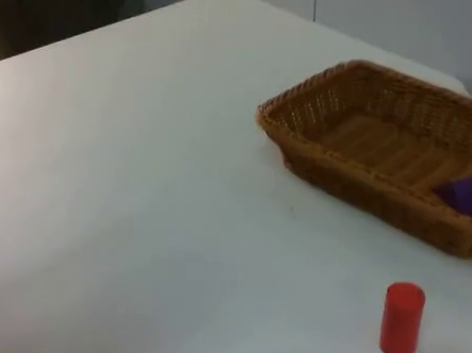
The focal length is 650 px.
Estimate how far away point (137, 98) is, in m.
0.86
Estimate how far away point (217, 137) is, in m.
0.78
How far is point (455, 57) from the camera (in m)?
0.88
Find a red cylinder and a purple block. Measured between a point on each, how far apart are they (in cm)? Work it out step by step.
Red cylinder: at (404, 306), depth ≈ 47.7 cm
Purple block: at (465, 195), depth ≈ 63.6 cm
Offset across the image ≈ 13.2 cm
Depth offset = 63.6 − 47.7 = 15.9 cm
Total distance = √(offset across the image² + depth offset²) = √(13.2² + 15.9²) = 20.7 cm
